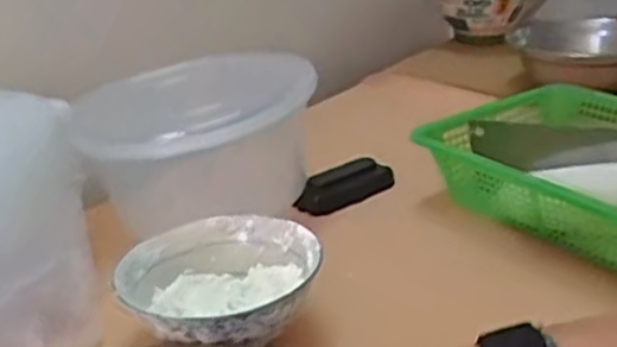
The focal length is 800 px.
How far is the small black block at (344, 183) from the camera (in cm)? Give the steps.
Endpoints: (292, 206), (390, 167)
True size ≈ 10.7 cm
Size in the image = √((390 − 292)² + (206 − 167)²) = 105 px
Depth = focal length × true size / size in the image = 800 × 10.7 / 105 = 81.5 cm
